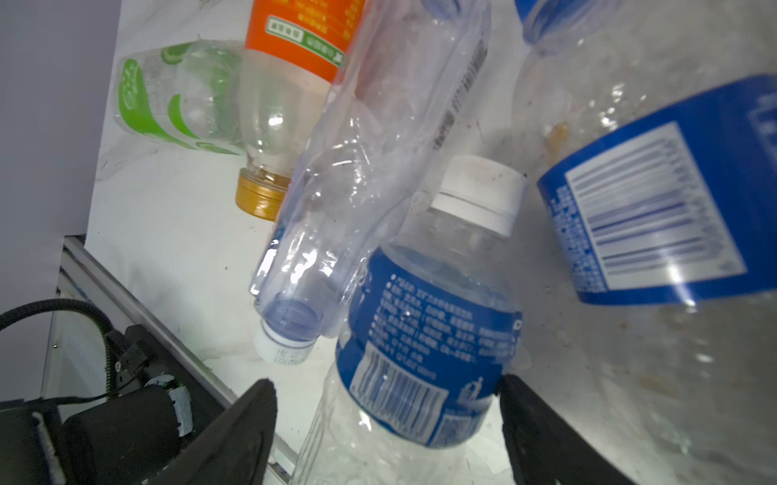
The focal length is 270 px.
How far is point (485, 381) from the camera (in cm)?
8.4
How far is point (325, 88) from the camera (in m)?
0.13
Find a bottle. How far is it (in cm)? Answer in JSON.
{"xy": [430, 336], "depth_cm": 8.3}
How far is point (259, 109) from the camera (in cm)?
13.9
